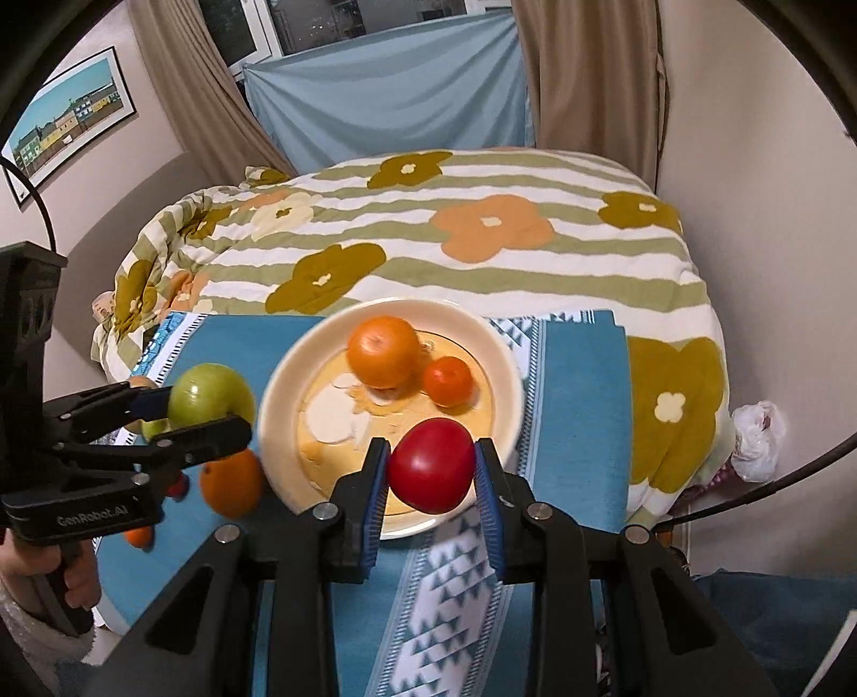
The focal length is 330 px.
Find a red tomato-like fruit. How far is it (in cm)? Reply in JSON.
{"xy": [433, 463], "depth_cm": 10.7}
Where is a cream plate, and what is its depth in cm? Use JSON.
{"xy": [287, 388], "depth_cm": 26.3}
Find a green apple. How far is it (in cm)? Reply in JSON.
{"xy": [207, 393], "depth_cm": 13.8}
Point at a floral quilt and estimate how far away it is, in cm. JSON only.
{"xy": [504, 233], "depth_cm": 67.3}
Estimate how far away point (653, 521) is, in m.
0.382
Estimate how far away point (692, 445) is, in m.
0.357
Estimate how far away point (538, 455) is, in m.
0.216
